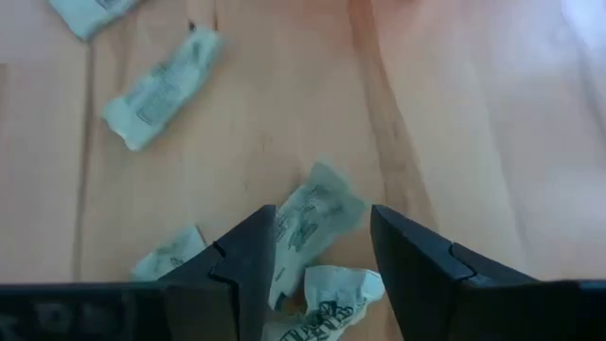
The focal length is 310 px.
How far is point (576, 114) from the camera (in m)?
0.141
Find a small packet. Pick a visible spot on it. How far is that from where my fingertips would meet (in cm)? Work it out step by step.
Where the fingertips would meet: at (330, 221), depth ≈ 10.9 cm
Small packet: at (139, 112), depth ≈ 12.4 cm
Forward = object depth − fingertip depth = 12.4 − 10.9 = 1.5 cm
Right of the fingertips ≈ -7.6 cm
Down from the fingertips ≈ -4.1 cm
Distance = √(forward² + right² + down²) = √(1.5² + (-7.6)² + (-4.1)²) = 8.8 cm
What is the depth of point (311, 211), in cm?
11.7
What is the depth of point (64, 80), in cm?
13.0
